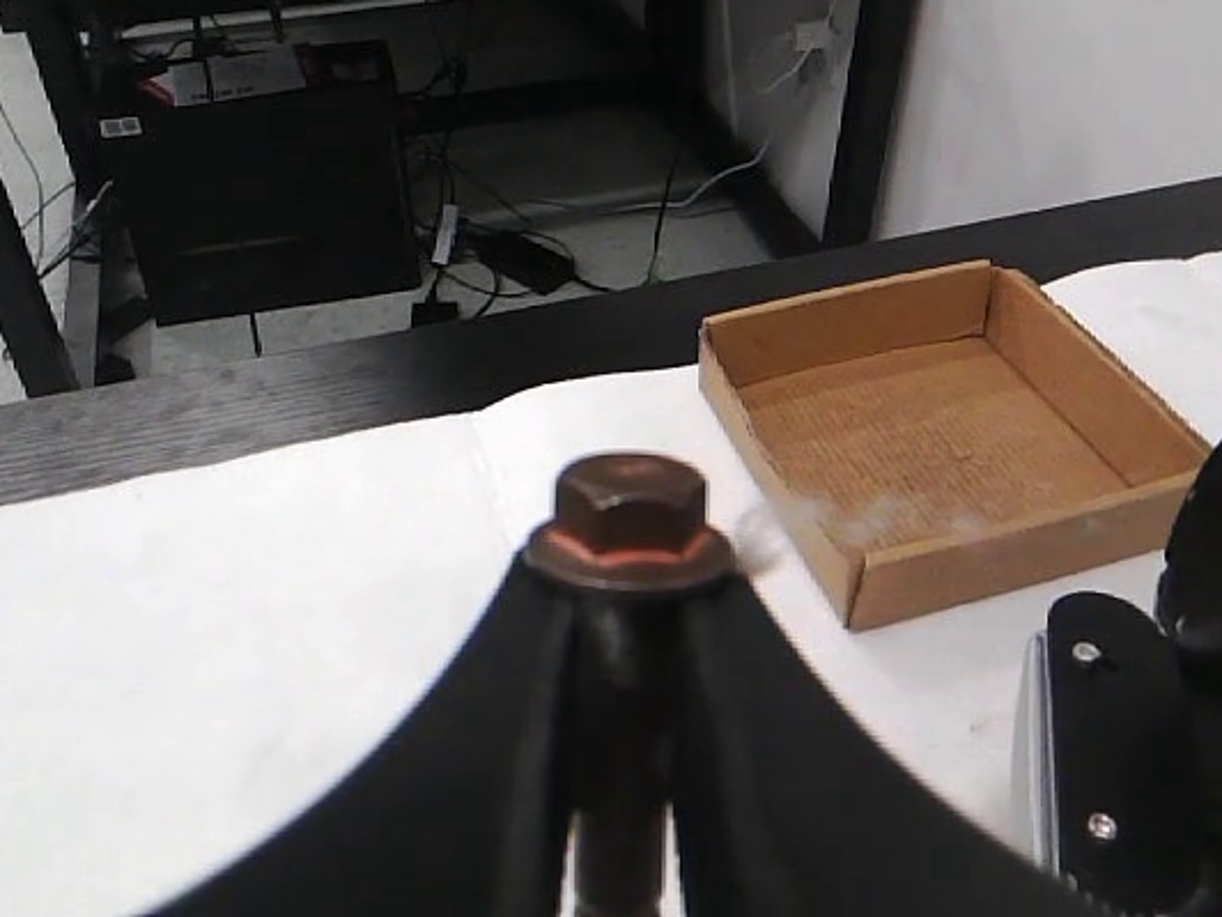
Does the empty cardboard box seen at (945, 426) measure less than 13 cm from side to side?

No

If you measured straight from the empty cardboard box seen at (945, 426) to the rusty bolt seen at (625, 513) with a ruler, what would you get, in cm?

About 43.5 cm, straight-line.

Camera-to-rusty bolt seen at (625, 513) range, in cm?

It's about 10.9 cm away.

